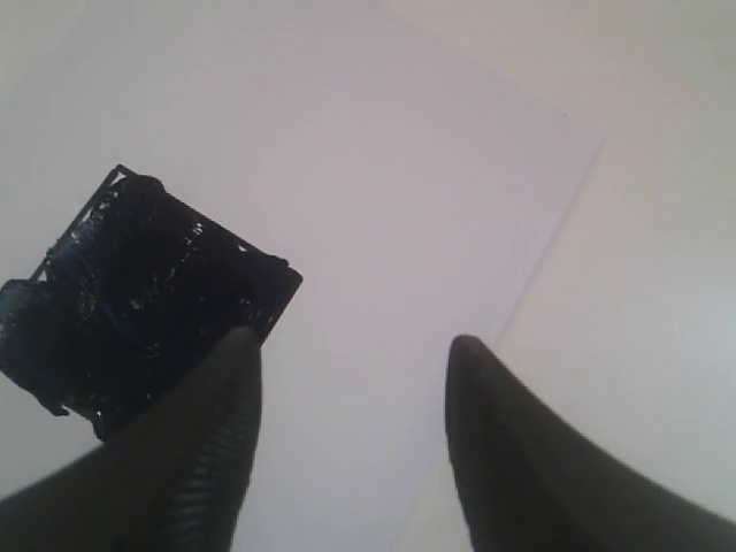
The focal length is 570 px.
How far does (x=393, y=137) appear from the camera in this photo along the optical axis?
0.249 metres

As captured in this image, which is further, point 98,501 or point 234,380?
point 234,380

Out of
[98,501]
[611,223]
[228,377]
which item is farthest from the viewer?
[611,223]

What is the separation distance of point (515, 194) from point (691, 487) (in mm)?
136

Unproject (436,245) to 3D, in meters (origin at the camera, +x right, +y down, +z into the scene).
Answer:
(0.030, -0.003, 0.239)

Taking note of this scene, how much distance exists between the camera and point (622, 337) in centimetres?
23.8

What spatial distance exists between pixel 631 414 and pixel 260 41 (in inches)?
8.77

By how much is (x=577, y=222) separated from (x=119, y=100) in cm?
20.3

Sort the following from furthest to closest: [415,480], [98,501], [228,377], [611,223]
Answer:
[611,223] > [415,480] > [228,377] > [98,501]

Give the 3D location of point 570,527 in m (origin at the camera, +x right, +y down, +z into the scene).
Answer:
(0.022, 0.029, 0.061)

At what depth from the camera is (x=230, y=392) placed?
93 mm

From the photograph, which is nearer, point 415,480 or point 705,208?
point 415,480

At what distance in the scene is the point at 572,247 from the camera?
0.806 feet

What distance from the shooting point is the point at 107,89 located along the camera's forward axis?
0.790 ft

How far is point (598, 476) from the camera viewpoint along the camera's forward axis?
2.70 inches

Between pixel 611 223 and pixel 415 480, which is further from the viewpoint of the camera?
pixel 611 223

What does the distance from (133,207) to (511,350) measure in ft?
0.536

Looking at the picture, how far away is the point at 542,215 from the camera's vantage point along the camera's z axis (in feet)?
0.813

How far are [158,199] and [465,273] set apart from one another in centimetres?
13.0

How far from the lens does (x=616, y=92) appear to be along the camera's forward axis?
10.50 inches

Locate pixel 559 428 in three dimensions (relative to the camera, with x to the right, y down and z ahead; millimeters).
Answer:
(28, 25, 82)

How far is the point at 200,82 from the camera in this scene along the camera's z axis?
246 millimetres

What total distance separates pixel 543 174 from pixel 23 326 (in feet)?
0.720
